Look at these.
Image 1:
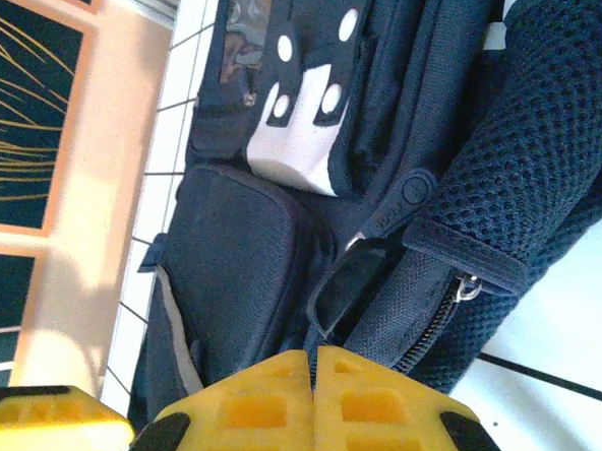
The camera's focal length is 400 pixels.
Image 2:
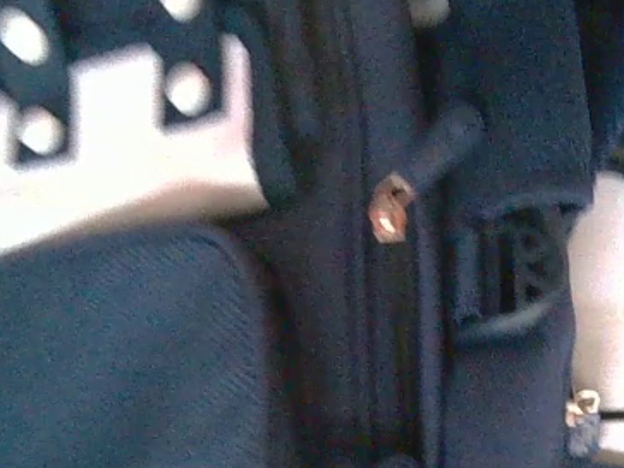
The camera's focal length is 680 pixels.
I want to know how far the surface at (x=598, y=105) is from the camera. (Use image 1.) 13 centimetres.
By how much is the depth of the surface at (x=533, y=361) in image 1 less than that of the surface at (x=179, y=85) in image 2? 4 centimetres.
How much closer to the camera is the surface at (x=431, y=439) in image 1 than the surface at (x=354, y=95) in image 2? 16 centimetres.
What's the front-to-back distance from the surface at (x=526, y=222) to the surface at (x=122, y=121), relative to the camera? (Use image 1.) 53 centimetres.
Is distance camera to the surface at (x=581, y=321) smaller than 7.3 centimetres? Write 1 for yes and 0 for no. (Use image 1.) 0
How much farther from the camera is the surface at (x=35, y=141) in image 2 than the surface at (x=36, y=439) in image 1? 7 centimetres.
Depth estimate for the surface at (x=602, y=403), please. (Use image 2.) 22 centimetres.
